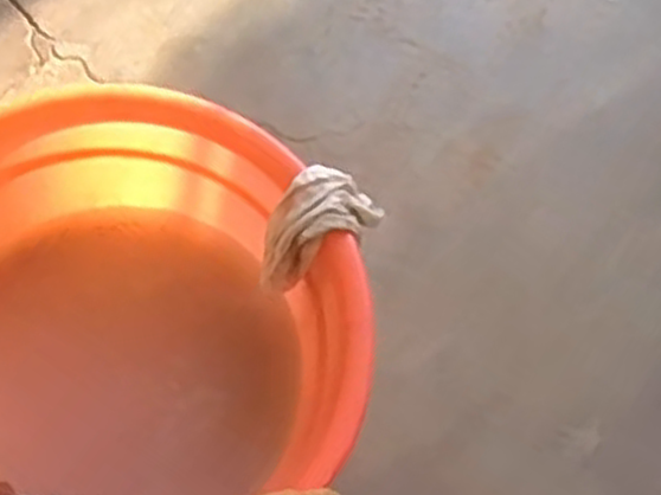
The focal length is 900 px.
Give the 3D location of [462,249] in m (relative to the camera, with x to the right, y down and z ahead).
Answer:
(0.125, 0.002, 0.856)

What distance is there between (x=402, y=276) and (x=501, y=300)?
3.88 inches

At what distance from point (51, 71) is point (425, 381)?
48.8 cm

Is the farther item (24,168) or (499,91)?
(499,91)

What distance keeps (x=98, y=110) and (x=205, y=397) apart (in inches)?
9.97

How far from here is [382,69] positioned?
37.08 inches

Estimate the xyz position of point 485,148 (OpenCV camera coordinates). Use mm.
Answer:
(156, -100, 917)

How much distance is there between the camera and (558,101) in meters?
0.955

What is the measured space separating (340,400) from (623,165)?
44.9cm

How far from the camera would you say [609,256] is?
0.875 m

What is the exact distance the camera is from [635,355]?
829 mm

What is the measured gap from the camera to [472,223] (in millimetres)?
872

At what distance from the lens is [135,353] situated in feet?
2.467

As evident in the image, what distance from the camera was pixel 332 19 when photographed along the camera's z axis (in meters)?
0.969

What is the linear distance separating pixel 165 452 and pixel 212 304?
0.131m

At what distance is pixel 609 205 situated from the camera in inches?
35.56

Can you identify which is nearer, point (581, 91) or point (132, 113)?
point (132, 113)

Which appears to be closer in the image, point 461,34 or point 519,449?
point 519,449

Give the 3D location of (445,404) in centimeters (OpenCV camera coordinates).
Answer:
(10.2, 13.9, 79.1)

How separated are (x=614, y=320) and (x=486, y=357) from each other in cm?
13.1

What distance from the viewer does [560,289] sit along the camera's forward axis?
854 mm
